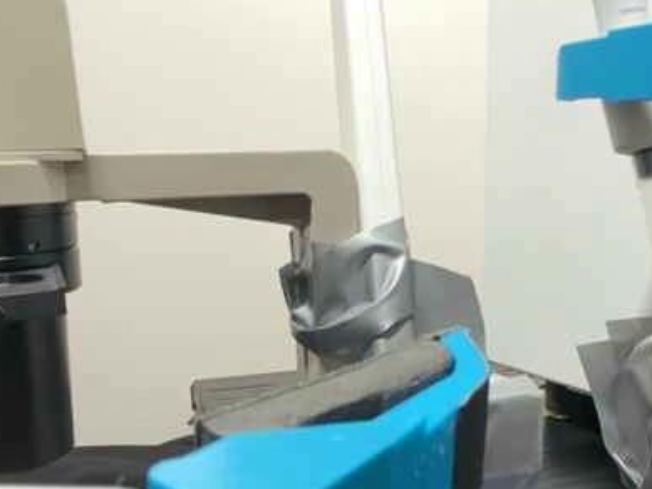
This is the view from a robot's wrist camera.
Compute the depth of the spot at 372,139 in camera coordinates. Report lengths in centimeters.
34.6 centimeters
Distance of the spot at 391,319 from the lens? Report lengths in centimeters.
32.2 centimeters
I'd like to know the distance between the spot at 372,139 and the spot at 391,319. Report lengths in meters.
0.087 meters
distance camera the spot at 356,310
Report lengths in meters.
0.327 meters
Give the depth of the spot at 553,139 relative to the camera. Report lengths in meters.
0.640 meters
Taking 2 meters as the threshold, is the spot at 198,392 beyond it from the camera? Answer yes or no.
no
